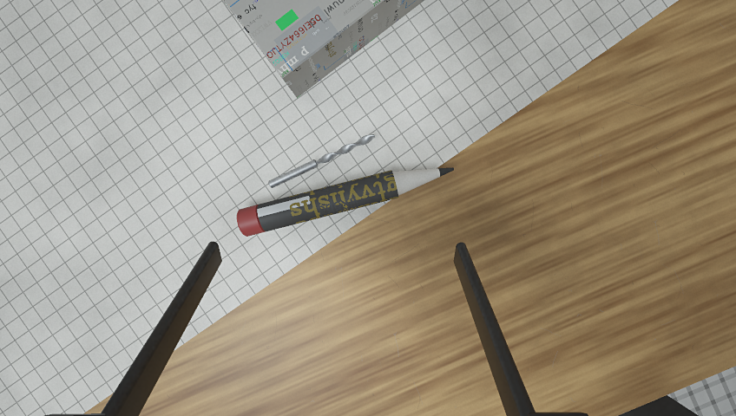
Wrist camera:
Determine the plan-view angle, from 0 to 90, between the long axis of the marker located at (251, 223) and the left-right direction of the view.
14 deg.
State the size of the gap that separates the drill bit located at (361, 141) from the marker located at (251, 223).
0.9 cm.
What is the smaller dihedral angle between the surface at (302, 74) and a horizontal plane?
90 deg.
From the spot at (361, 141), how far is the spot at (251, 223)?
8.1 cm.
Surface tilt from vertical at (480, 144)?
89 deg.
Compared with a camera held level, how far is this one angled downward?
89 deg.
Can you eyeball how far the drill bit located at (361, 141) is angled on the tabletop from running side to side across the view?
25 deg.
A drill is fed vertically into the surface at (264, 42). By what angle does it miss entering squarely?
1 deg.
